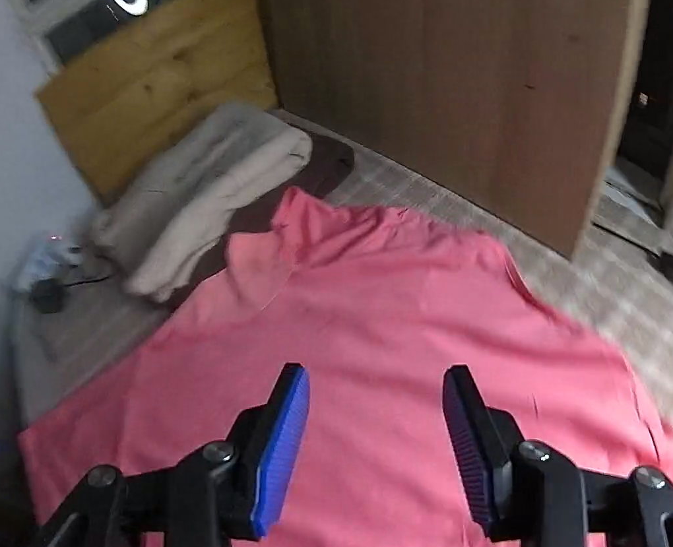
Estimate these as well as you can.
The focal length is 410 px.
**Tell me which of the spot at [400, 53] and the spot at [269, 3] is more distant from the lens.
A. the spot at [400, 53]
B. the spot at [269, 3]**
B

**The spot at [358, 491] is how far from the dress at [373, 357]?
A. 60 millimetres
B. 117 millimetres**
B

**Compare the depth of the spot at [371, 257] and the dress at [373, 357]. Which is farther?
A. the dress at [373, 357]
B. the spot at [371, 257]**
B

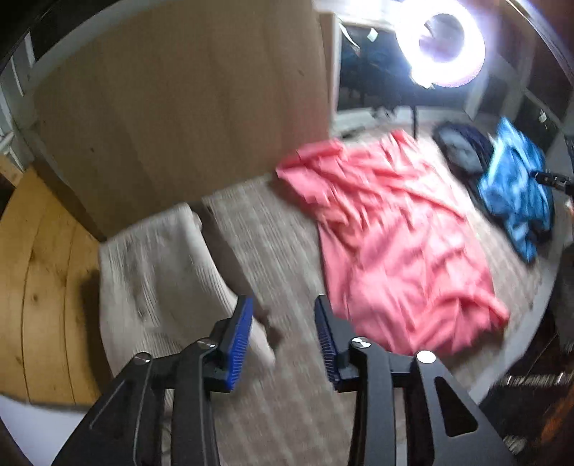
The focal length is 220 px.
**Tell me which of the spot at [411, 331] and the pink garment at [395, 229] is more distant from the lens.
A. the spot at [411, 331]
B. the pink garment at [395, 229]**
B

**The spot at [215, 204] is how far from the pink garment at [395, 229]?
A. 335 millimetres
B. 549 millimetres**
A

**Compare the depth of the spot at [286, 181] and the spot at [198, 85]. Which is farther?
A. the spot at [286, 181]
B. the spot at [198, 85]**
A

